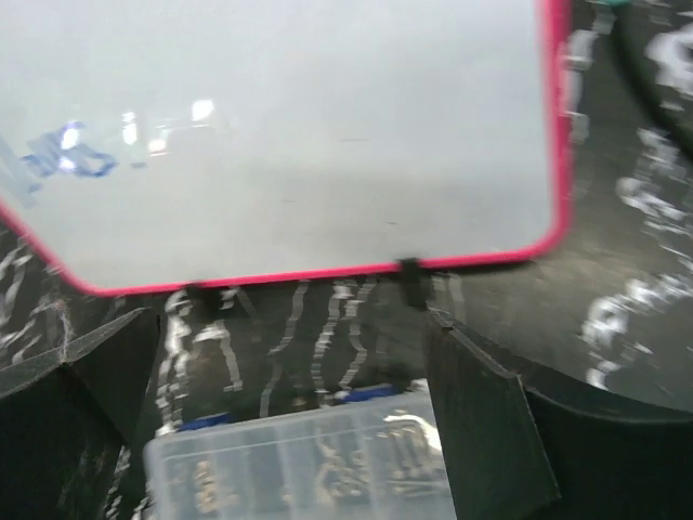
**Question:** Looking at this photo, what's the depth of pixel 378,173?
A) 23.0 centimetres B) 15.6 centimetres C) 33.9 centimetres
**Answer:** A

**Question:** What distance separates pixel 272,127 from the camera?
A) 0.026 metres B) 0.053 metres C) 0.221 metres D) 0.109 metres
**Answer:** C

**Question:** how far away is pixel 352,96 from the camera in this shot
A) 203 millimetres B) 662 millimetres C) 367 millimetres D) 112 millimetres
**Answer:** A

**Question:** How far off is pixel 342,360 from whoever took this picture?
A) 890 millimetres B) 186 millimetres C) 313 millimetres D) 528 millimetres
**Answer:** C

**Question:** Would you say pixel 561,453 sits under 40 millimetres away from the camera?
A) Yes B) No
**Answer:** B

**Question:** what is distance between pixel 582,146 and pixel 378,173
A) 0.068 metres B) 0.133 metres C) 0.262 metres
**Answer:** B

